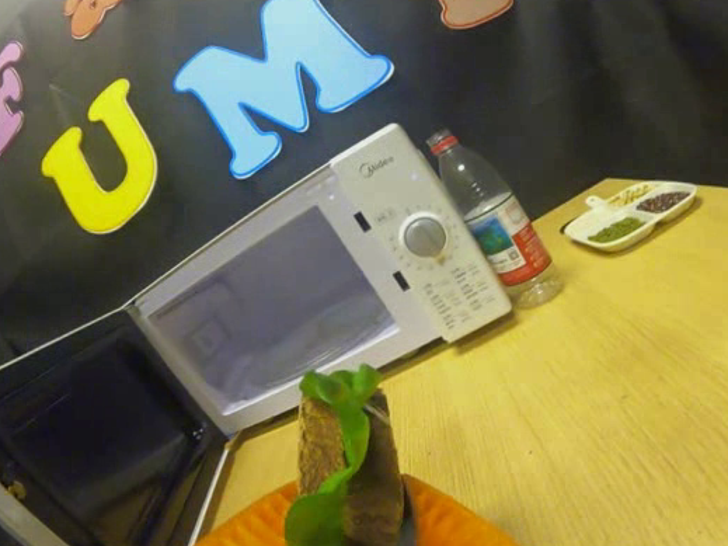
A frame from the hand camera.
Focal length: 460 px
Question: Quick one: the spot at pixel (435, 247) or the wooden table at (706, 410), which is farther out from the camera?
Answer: the spot at pixel (435, 247)

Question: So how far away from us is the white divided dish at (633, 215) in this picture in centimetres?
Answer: 46.4 cm

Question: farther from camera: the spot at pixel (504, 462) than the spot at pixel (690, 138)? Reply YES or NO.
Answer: NO

